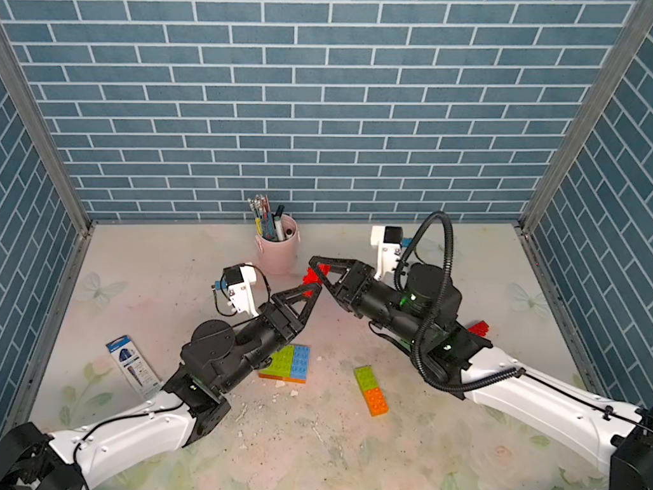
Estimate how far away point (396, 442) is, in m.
0.874
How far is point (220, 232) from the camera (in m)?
1.231
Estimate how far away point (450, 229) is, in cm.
55.7
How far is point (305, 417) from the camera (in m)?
0.907
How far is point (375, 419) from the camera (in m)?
0.906
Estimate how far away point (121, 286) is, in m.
1.104
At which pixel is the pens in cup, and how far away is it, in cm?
(267, 224), 103.6 cm
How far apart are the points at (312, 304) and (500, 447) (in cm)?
47.5
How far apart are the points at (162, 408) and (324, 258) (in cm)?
31.8
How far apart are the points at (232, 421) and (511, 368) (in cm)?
53.6
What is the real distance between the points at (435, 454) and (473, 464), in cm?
6.7
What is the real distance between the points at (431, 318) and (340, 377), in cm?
42.5
